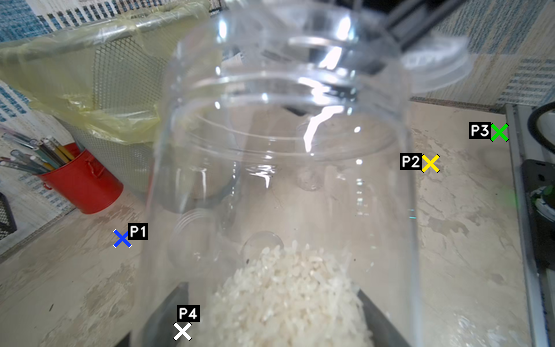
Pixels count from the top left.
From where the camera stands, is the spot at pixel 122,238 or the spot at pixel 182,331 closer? the spot at pixel 182,331
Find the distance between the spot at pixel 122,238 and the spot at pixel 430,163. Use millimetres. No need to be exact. 594 millimeters
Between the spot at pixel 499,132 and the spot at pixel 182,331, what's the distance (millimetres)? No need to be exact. 601 millimeters
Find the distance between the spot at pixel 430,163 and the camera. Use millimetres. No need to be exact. 368 millimeters
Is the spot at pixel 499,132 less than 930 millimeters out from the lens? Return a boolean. true
